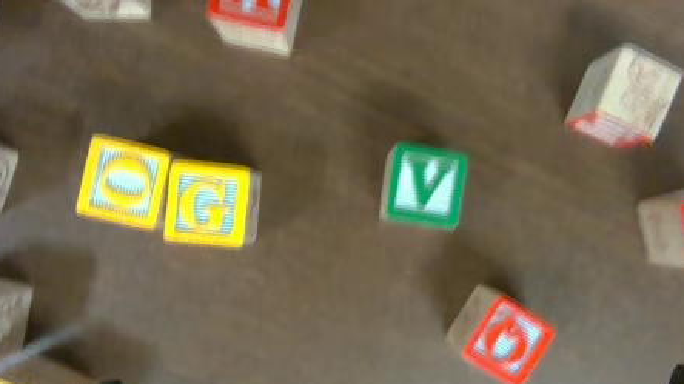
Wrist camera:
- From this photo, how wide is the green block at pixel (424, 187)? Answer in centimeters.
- 3 centimeters.
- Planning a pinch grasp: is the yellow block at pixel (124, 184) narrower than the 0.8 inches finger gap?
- No.
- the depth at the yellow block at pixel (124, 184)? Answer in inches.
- 8 inches.
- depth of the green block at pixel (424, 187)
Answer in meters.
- 0.20 meters.
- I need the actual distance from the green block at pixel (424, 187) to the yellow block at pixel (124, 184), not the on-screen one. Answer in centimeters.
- 12 centimeters.
